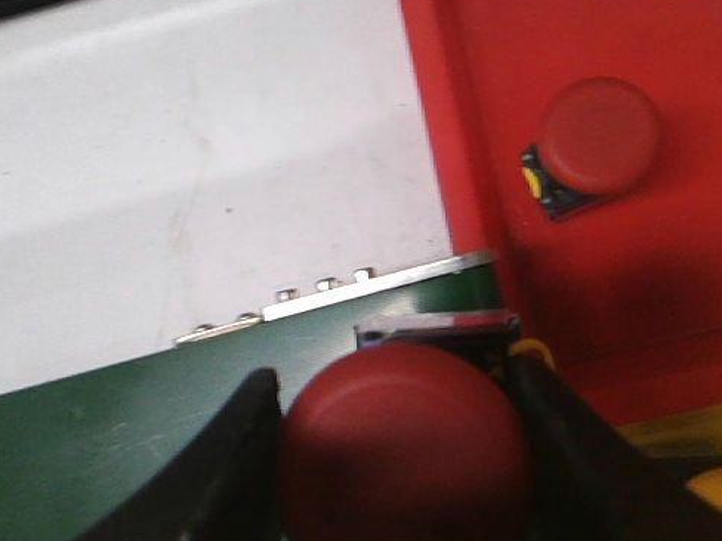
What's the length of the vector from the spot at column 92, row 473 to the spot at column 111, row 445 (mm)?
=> 11 millimeters
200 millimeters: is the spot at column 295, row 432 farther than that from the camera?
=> No
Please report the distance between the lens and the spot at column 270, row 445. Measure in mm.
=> 98 millimeters
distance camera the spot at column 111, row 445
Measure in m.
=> 0.24 meters
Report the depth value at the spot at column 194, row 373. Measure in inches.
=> 9 inches
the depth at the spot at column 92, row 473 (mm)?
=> 244 millimeters
